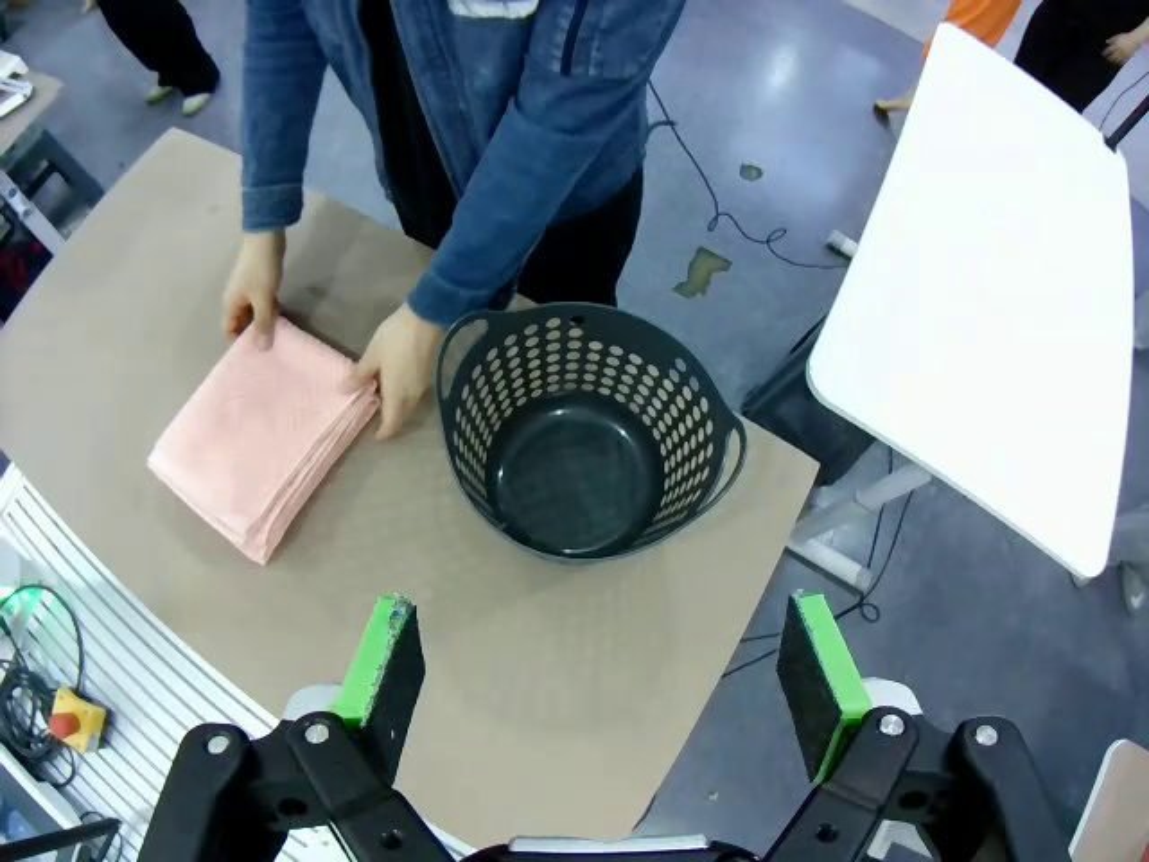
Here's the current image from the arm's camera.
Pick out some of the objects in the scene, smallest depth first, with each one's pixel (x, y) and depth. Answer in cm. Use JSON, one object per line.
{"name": "red emergency stop button", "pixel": [61, 726], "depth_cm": 62.7}
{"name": "white table", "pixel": [157, 686], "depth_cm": 75.6}
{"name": "dark green plastic basket", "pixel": [582, 431], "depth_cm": 76.2}
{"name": "white table", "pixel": [979, 327], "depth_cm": 87.5}

